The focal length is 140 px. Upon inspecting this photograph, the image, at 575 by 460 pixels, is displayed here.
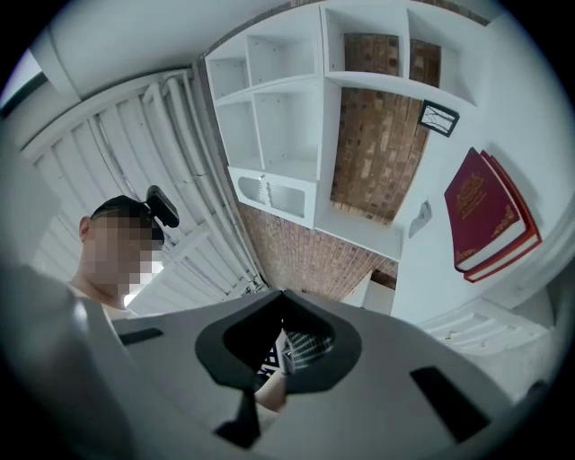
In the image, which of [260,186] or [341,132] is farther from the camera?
[260,186]

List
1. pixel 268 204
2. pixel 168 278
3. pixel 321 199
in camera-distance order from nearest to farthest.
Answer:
pixel 321 199 < pixel 268 204 < pixel 168 278

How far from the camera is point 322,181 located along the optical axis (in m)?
0.607

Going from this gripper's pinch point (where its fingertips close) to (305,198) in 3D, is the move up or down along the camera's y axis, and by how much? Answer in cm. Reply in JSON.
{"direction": "up", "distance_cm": 19.6}

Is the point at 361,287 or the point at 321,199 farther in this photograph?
the point at 361,287

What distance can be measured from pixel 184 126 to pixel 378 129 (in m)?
1.507

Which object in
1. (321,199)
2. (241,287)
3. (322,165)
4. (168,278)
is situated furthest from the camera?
(241,287)

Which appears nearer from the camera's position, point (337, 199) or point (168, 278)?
point (337, 199)

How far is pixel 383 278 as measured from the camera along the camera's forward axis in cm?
109.7

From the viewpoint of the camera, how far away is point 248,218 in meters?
1.897

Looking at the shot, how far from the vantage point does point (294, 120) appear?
639mm

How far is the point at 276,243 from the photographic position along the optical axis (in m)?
1.895

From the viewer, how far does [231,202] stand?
70.54 inches

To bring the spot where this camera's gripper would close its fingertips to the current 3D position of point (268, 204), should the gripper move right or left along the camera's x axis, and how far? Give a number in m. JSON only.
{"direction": "left", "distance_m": 0.111}

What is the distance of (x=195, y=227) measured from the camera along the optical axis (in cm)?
200.9

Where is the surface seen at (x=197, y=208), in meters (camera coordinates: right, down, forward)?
(-1.377, -0.284, 1.867)

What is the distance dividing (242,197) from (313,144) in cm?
61.3

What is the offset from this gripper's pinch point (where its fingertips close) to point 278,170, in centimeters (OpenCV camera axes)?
(-3.4, -35.6, 58.2)

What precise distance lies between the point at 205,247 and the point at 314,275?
216.1 centimetres

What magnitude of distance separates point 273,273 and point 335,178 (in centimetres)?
253.3

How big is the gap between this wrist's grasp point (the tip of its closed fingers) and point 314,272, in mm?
1814

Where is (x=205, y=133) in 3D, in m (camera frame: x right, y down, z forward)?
(-0.826, -0.955, 1.097)

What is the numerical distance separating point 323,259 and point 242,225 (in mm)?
1375

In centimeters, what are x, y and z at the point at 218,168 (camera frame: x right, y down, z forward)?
(-80.3, -69.8, 144.0)

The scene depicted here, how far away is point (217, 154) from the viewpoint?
1343mm

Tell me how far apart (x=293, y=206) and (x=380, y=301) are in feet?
3.515

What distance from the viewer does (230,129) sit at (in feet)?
2.273
